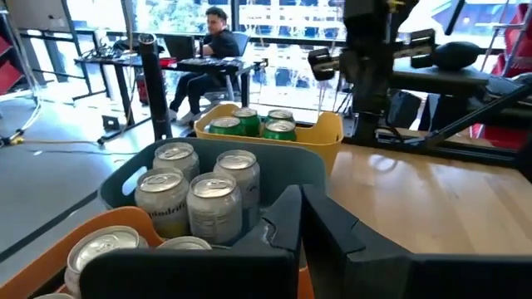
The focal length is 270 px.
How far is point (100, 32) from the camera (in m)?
3.654
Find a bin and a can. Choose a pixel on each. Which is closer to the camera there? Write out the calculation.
Bin: pixel (317, 137), depth ≈ 60.6 cm
Can: pixel (213, 198), depth ≈ 30.1 cm
Compare the depths: 30.1 < 60.6
Closer: can
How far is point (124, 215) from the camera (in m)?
0.286
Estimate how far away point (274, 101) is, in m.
3.611
